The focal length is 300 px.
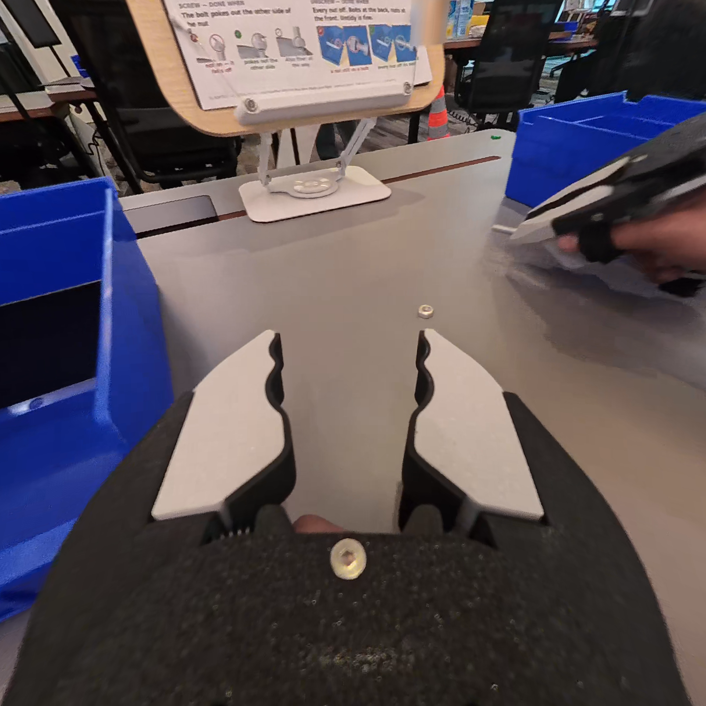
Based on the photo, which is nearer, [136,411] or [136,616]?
[136,616]

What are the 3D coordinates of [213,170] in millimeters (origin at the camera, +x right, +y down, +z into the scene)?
(-730, -951, 1546)

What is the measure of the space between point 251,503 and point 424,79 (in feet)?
1.633

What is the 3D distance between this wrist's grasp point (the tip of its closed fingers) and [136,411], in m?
0.102

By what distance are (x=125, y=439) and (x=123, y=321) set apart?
2.91 inches

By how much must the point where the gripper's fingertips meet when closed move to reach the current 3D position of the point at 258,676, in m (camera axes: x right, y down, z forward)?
(-0.011, 0.051, -0.105)

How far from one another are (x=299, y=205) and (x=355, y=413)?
362 millimetres

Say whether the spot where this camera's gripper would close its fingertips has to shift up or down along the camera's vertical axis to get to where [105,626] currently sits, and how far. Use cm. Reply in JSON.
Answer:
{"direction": "down", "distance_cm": 5.0}

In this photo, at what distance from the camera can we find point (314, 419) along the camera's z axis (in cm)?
21.2

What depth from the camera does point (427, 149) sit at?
62.3 cm

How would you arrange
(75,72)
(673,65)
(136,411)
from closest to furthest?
1. (136,411)
2. (673,65)
3. (75,72)

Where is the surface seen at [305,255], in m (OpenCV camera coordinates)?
(-0.058, -0.118, 0.360)

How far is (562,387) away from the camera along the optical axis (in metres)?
0.222

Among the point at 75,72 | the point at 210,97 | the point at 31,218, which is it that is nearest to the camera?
the point at 31,218

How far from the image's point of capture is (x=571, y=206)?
0.246 meters

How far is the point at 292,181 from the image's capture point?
504 mm

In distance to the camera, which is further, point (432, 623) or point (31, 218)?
point (31, 218)

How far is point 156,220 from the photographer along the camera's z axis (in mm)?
439

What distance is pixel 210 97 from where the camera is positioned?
0.990 ft

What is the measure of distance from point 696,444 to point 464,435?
22.6cm

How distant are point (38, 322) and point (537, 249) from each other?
45.0cm

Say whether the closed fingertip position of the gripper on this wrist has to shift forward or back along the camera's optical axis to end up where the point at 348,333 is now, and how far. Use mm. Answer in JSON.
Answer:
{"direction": "forward", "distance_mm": 125}

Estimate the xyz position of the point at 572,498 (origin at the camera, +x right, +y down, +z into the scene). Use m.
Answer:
(0.046, 0.030, 0.062)

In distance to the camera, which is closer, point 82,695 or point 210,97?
point 82,695

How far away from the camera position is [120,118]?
50.87 inches

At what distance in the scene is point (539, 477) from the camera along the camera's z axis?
0.066 metres

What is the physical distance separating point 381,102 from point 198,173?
155.2 cm
